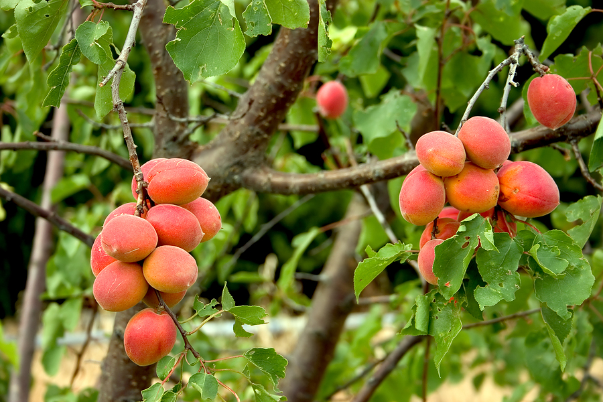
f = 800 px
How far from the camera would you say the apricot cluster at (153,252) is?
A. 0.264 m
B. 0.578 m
B. 0.578 m
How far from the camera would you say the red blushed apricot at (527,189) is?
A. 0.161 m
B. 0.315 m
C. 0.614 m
C. 0.614 m
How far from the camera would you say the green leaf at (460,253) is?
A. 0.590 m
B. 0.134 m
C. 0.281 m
A. 0.590 m
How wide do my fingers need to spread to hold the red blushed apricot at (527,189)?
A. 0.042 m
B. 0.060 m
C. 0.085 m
A. 0.042 m
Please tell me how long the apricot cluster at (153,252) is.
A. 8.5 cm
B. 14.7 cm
B. 14.7 cm
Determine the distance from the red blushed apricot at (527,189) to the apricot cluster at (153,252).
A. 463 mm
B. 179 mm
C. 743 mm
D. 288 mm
D. 288 mm
